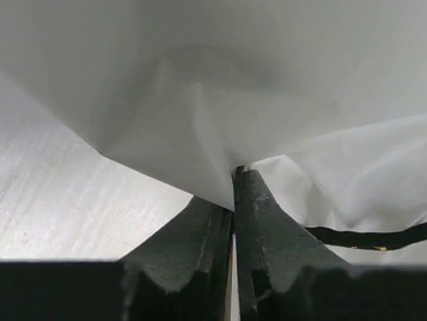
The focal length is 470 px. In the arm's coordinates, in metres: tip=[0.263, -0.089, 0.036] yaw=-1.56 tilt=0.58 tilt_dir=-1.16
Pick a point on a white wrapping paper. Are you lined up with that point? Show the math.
White wrapping paper: pixel (308, 10)
Going straight down, the gripper lands at: (192, 139)
Gap right in the image ≈ 0.043 m
Gap up in the image ≈ 0.041 m
Image right, in the arm's axes = (cos(yaw), sin(yaw)) = (cos(-1.56), sin(-1.56)) = (0.011, -1.000)
Image up, in the arm's axes = (-sin(yaw), cos(yaw)) = (1.000, 0.011)
Move = gap right × image right + gap up × image up = 0.043 × (0.011, -1.000) + 0.041 × (1.000, 0.011) = (0.041, -0.043) m
New position = tip + move = (0.263, -0.089) + (0.041, -0.043) = (0.304, -0.132) m
Length of the move = √(0.041² + (-0.043)²) = 0.059 m
Lined up (within 0.02 m)? 0.059 ≥ 0.02, so no
